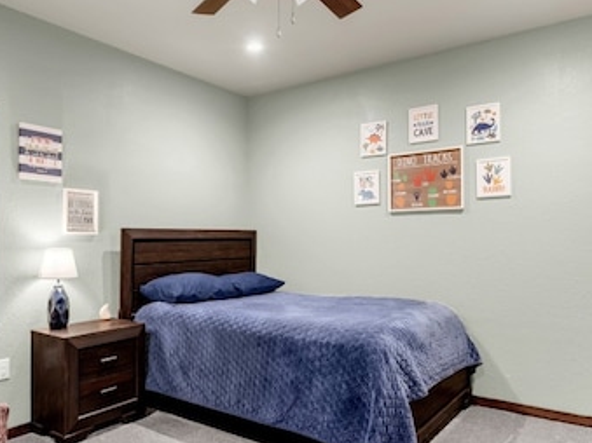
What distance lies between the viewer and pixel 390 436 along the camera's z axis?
7.86ft

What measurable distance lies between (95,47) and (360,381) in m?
3.05

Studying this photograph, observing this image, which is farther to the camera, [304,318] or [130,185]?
[130,185]

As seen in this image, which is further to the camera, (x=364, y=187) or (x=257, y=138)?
(x=257, y=138)

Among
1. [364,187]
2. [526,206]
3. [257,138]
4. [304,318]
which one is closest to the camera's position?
[304,318]

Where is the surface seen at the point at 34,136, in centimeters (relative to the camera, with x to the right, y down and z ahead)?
(-176, -56, 326)

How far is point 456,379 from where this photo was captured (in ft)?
11.3

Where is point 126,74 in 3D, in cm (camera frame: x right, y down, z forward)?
(-136, -117, 395)

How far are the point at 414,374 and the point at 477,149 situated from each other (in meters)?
1.98

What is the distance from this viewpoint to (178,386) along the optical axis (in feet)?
10.7

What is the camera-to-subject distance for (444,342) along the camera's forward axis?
126 inches

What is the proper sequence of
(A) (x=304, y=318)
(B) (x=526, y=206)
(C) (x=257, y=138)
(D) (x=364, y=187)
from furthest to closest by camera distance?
(C) (x=257, y=138) → (D) (x=364, y=187) → (B) (x=526, y=206) → (A) (x=304, y=318)

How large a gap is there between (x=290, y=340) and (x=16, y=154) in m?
2.15

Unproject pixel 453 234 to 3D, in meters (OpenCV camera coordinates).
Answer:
(1.22, 0.11, 3.95)

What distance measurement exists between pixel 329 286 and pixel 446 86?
1961 mm

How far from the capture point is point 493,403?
3.71m

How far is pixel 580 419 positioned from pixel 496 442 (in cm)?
74

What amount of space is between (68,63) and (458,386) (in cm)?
358

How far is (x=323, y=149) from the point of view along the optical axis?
4.66 metres

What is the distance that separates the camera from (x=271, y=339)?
2887 mm

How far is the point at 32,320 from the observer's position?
3.22 meters

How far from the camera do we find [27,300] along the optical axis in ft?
10.5

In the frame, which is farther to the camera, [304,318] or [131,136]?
[131,136]
